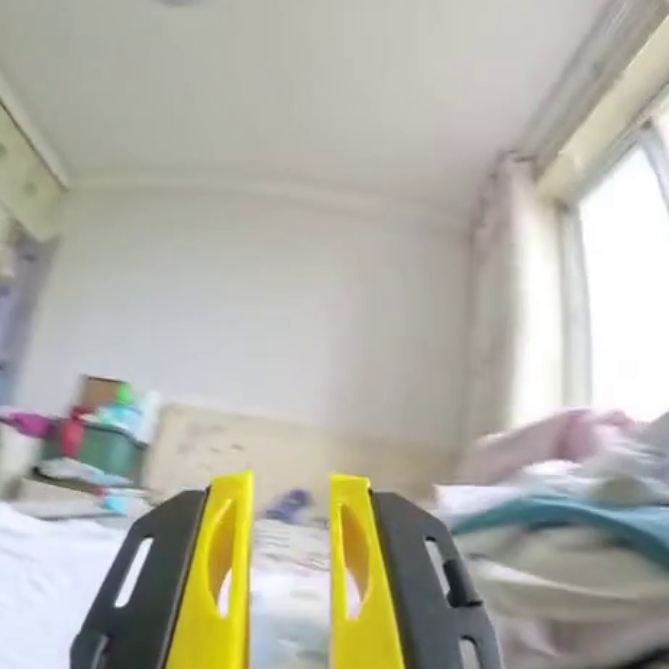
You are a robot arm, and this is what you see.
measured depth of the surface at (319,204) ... 466.4 cm
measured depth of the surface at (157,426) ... 344.6 cm
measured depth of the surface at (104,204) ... 441.6 cm
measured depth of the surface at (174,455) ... 333.0 cm
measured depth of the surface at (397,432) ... 372.9 cm
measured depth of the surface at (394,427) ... 374.2 cm
